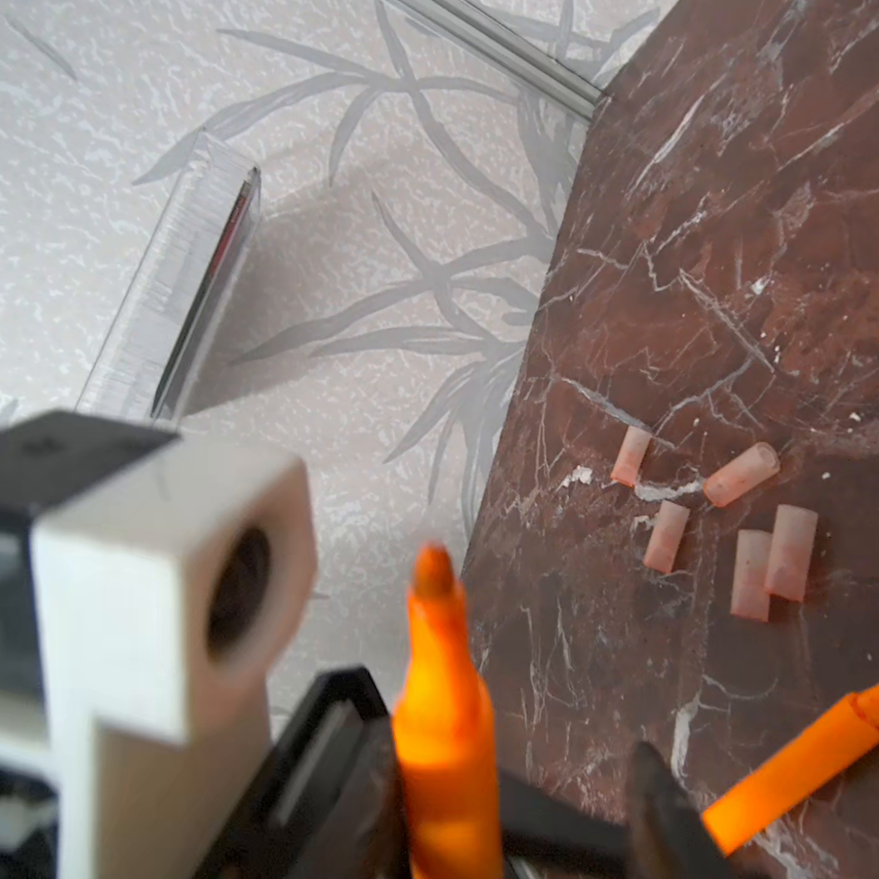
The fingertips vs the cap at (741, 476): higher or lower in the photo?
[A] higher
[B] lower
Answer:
B
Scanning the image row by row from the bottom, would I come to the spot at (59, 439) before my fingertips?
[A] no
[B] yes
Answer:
A
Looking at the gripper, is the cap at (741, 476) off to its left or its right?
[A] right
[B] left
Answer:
A
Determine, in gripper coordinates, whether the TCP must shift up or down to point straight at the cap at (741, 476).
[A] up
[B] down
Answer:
B
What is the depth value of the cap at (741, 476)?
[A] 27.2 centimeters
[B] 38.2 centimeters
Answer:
A
